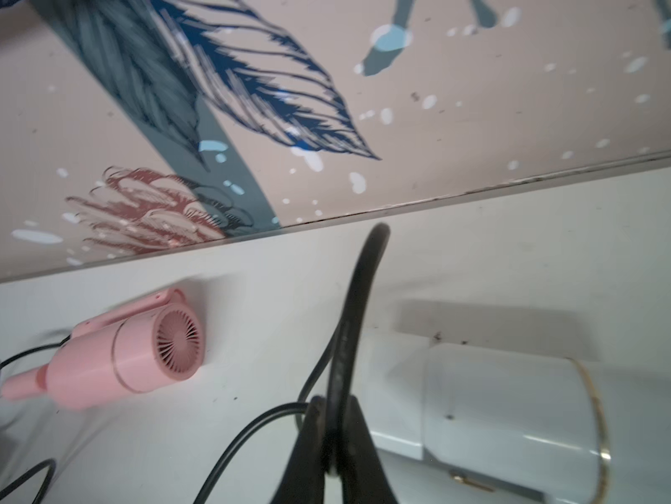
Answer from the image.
Is the spot at pixel (623,163) more than 500 millimeters from where the picture was taken?
A: No
B: Yes

A

From this vantage point, how far off is the spot at pixel (610,298)?
A: 668 millimeters
B: 124 millimeters
C: 218 millimeters
D: 381 millimeters

C

What depth does the camera see the spot at pixel (101,414) at?
A: 285 millimeters
B: 176 millimeters
C: 743 millimeters
D: 460 millimeters

A

Could you estimate how far the spot at pixel (616,379) is from the camera?
A: 625 millimeters
B: 146 millimeters
C: 1294 millimeters
D: 301 millimeters

B

Camera distance of the spot at pixel (442,306)?
A: 114 millimeters
B: 52 millimeters
C: 249 millimeters

C

Find the distance between the spot at pixel (480,248) and the camera.
A: 266 millimeters
B: 58 millimeters
C: 125 millimeters
D: 569 millimeters

A

How far into the scene is the spot at pixel (35,41), counting from the camera?
A: 121 millimeters
B: 223 millimeters

B

Tell me how far it is between the spot at pixel (623,163) and the spot at pixel (480,248).
A: 173 millimeters
B: 254 millimeters

A

